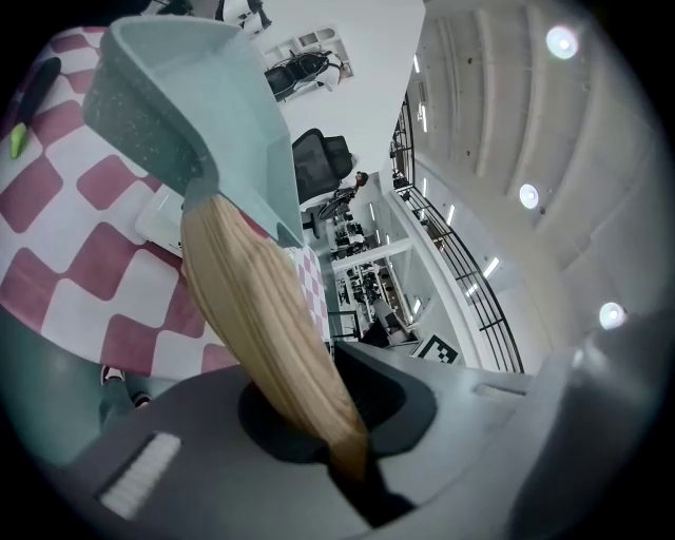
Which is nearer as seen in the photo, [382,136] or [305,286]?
[305,286]

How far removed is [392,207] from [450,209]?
3266 millimetres

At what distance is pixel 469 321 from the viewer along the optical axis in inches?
98.78

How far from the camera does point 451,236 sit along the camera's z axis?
13.022ft

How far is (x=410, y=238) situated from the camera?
400.1 cm

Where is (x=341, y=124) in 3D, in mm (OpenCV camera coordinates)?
(150, -2653, 2360)

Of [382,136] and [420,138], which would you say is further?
[420,138]

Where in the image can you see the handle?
[264, 317]

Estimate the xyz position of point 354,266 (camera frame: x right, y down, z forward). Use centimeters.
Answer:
(59.8, -4.3, 433.8)

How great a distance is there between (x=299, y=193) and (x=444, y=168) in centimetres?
708.4

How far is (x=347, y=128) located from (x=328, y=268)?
3.322 meters

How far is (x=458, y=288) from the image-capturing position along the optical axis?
2882mm

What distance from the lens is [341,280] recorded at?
4.725 metres

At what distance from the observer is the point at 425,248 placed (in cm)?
371.3

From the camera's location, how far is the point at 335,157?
1083mm

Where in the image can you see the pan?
(200,105)

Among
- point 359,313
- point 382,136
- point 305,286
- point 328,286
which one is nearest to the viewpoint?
point 305,286

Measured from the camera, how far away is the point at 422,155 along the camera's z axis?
233.69 inches

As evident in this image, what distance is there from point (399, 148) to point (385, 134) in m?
2.166
